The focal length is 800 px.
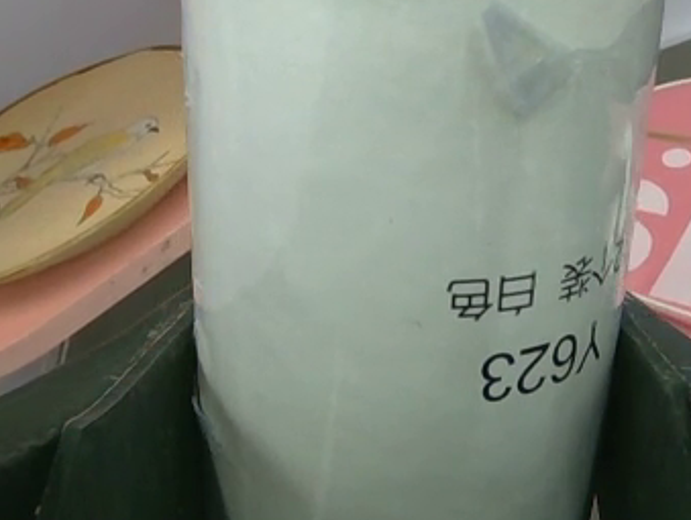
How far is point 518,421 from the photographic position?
0.309ft

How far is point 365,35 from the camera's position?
73 mm

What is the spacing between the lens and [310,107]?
78 mm

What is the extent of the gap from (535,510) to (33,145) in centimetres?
46.3

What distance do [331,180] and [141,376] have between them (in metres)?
0.04

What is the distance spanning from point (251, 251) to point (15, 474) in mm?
33

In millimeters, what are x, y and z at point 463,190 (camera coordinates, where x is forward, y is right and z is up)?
(79, 12, 7)

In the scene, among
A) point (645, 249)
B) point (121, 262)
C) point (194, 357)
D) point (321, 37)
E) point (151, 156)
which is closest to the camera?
point (321, 37)

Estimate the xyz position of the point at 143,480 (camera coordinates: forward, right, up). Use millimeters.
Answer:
(102, -25, -27)

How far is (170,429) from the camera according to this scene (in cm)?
11.1

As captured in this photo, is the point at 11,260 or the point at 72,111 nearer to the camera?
the point at 11,260

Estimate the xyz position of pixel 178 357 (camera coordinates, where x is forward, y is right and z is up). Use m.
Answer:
(0.114, -0.023, -0.013)

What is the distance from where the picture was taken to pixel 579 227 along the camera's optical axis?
0.09 meters

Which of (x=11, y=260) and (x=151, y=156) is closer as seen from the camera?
(x=11, y=260)

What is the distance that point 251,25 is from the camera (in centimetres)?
7.9

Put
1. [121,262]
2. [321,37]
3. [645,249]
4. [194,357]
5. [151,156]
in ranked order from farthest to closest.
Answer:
[645,249], [151,156], [121,262], [194,357], [321,37]

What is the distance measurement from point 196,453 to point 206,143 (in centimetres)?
5.3

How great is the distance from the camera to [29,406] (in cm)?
9.1

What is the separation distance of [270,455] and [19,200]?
398 mm

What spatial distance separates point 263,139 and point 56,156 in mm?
431

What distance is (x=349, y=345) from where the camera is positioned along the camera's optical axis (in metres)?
0.09

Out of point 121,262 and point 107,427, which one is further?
point 121,262

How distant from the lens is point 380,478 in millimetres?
95
